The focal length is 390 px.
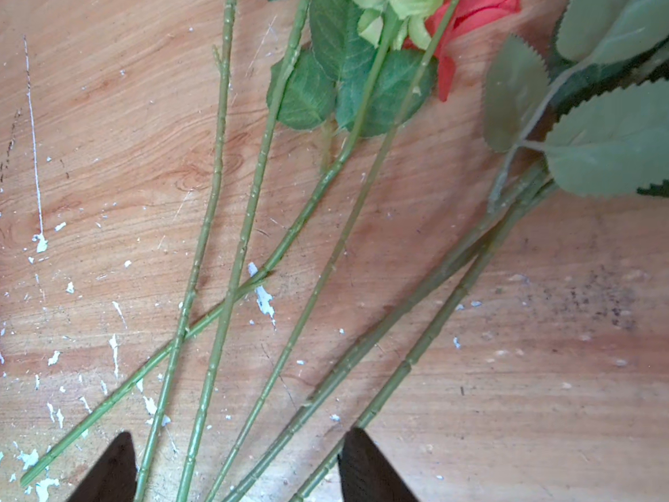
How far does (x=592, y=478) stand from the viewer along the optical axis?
0.170 m

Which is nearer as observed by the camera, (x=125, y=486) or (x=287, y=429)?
(x=125, y=486)

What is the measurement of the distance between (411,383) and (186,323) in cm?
11.3

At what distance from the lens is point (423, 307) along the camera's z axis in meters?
0.186

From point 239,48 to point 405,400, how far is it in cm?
19.8

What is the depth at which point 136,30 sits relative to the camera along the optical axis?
0.238 m

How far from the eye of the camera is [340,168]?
198 millimetres

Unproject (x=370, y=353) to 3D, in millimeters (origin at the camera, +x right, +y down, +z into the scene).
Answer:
(14, 43, 188)

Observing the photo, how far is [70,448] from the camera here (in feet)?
0.706

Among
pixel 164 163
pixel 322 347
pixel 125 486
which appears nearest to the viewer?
pixel 125 486

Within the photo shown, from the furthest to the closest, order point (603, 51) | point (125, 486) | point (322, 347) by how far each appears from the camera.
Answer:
1. point (322, 347)
2. point (603, 51)
3. point (125, 486)

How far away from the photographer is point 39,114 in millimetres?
251

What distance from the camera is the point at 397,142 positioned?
0.642 ft

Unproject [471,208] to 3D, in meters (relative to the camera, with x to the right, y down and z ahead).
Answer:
(0.057, -0.018, 0.187)

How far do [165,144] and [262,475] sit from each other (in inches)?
7.17

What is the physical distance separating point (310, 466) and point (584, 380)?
115 mm

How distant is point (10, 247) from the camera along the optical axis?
0.798ft

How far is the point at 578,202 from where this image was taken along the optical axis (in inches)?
7.08

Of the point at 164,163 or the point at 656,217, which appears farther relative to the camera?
the point at 164,163

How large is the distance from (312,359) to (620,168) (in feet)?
0.436

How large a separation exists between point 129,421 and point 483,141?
23.0 centimetres

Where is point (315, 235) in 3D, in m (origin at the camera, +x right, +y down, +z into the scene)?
(-0.011, -0.008, 0.199)

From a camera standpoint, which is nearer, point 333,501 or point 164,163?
point 333,501
